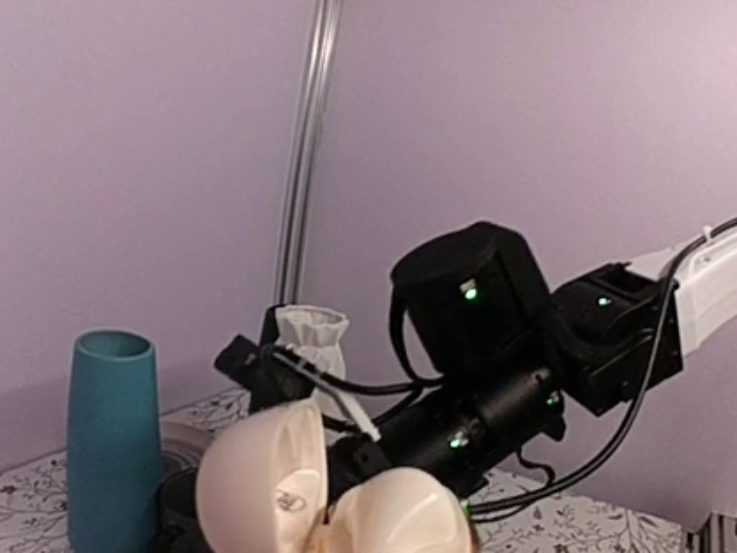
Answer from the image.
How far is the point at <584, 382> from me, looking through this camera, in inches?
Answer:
Around 11.9in.
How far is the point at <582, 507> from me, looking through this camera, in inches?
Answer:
Around 28.1in.
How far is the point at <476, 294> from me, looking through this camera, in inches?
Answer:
Around 11.5in.
